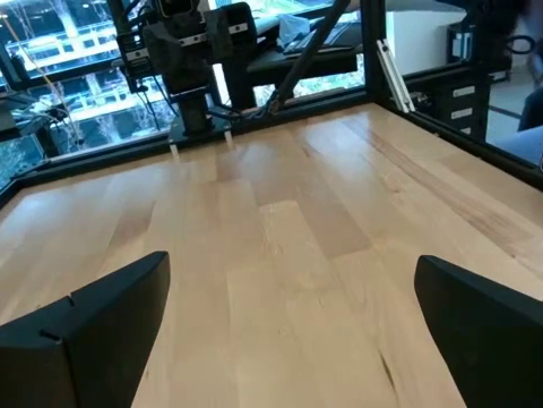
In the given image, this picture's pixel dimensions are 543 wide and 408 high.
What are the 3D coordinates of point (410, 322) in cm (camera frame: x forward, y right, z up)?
(25.1, 9.5, -8.1)

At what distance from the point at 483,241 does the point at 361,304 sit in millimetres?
122

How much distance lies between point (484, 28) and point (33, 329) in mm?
865

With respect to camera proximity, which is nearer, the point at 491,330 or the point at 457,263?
the point at 491,330

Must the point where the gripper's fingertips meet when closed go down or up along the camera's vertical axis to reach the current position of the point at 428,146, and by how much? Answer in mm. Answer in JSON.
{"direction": "up", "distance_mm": 95}

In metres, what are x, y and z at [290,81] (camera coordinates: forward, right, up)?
(0.695, 0.035, 0.232)

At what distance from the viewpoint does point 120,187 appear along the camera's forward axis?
578 mm

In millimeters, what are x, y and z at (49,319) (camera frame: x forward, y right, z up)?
(64, -40, -20)

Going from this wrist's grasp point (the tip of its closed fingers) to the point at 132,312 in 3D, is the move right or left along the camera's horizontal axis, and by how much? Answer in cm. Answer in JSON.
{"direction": "left", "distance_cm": 3.8}

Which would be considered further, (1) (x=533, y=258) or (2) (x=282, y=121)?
(2) (x=282, y=121)

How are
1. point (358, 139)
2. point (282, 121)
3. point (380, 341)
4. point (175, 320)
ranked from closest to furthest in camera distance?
point (380, 341)
point (175, 320)
point (358, 139)
point (282, 121)

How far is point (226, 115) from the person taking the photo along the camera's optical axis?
72.6 centimetres

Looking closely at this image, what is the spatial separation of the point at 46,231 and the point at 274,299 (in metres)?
0.367

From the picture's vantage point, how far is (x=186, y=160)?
0.622 m

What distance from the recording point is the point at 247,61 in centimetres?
100.3

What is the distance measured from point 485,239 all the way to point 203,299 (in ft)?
0.801

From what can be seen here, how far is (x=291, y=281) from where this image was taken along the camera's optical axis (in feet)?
1.017

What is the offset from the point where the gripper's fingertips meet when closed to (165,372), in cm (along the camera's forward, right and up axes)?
(14.4, -8.2, -9.8)

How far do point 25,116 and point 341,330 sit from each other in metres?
2.038

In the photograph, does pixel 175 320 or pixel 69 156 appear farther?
pixel 69 156

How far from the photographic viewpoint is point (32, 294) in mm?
369

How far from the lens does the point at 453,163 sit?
1.414 ft

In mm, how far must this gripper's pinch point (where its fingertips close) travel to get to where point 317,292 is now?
193

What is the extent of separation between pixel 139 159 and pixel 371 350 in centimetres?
57.3

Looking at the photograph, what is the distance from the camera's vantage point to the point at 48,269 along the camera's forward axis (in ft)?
1.328

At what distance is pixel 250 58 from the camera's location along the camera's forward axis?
103.2 cm

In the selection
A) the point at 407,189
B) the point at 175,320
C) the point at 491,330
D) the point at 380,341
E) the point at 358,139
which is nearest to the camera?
the point at 491,330
